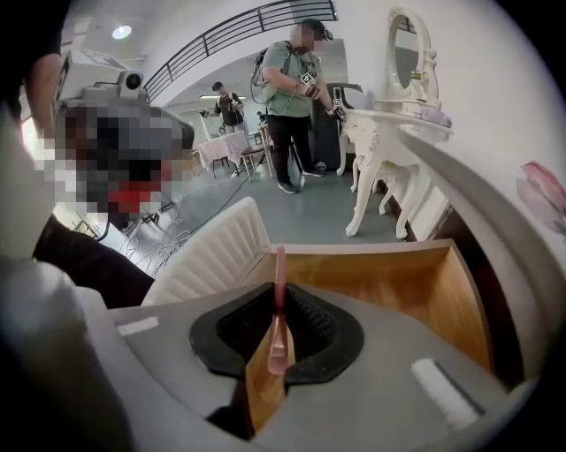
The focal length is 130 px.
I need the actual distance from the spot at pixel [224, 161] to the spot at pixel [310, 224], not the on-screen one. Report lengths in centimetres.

276.3 cm

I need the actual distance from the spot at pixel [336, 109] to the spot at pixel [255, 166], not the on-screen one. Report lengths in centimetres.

170.7 cm

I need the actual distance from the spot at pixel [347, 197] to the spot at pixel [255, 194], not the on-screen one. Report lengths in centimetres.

104.3 cm

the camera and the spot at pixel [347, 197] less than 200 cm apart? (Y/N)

Y

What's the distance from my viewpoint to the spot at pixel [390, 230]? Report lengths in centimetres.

86.1 cm

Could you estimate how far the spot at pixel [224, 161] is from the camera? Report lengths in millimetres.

2816 mm

